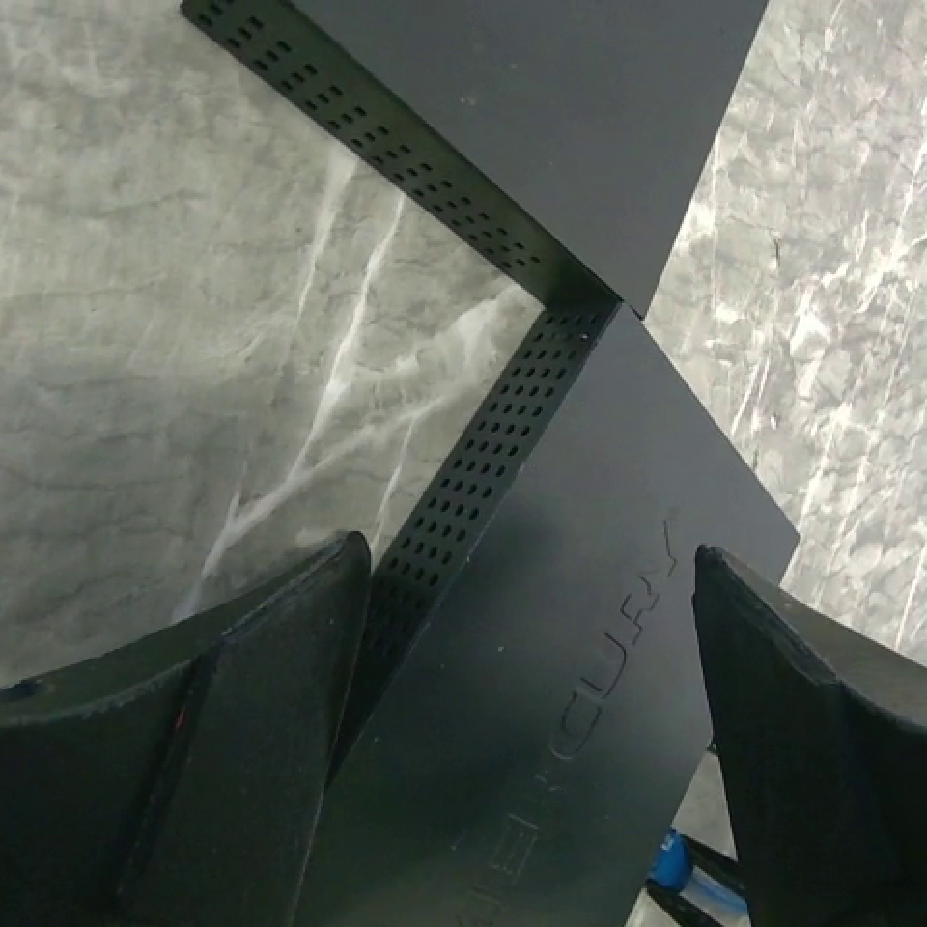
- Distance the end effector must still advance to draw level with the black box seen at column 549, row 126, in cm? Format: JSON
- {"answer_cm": 5.9}
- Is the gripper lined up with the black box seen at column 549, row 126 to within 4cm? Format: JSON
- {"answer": false}
